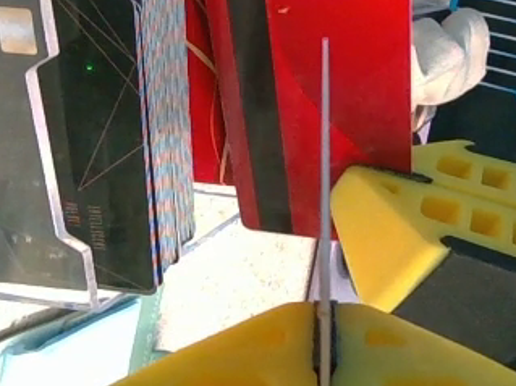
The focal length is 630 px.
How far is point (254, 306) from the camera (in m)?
0.393
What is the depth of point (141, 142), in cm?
15.1
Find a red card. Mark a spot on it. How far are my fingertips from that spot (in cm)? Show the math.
Where the fingertips would meet: pixel (325, 338), depth ≈ 9.3 cm
Red card: pixel (272, 10), depth ≈ 15.9 cm
Ahead = object depth − fingertip depth = 15.9 − 9.3 = 6.6 cm
Right of the fingertips ≈ -1.2 cm
Down from the fingertips ≈ -5.9 cm
Straight-line distance = √(ahead² + right² + down²) = √(6.6² + (-1.2)² + (-5.9)²) = 8.9 cm
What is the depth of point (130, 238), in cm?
16.3
